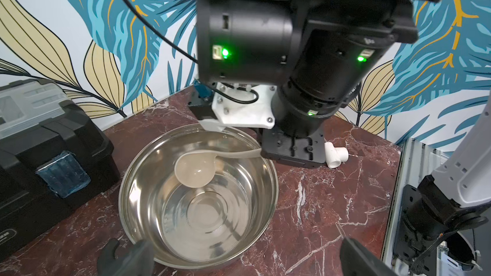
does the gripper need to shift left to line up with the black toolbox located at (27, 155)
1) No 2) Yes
2
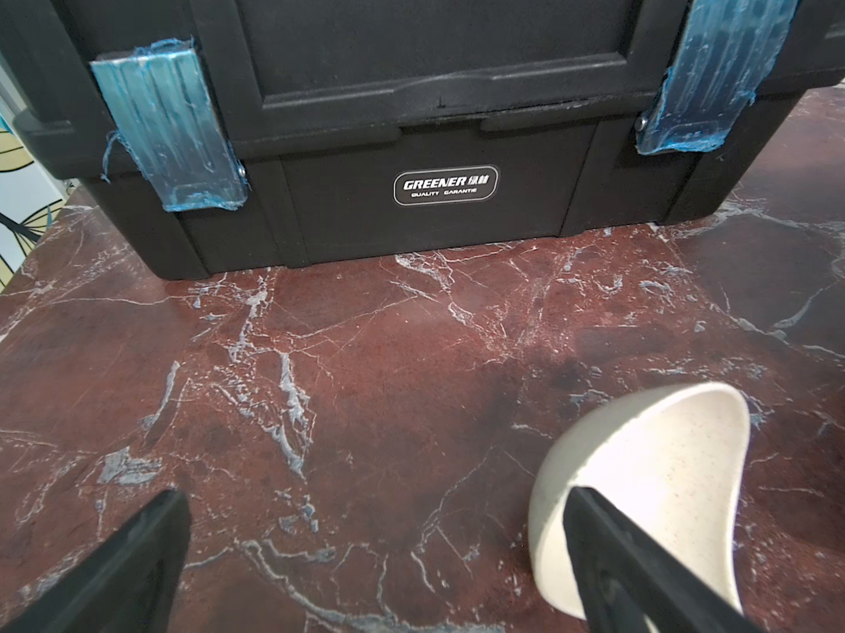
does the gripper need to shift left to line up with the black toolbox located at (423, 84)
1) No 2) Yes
1
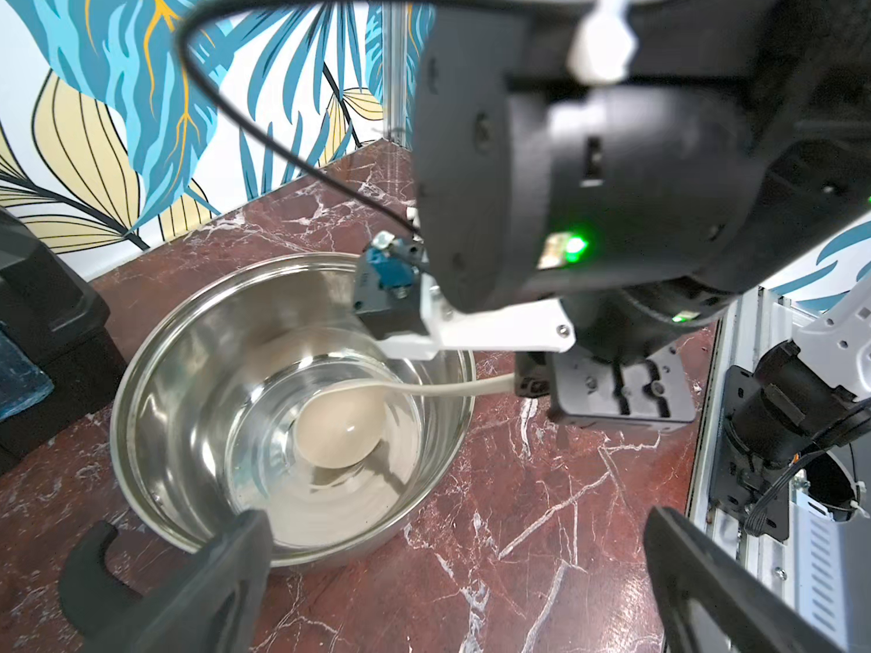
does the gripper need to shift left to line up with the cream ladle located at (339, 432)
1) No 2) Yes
2
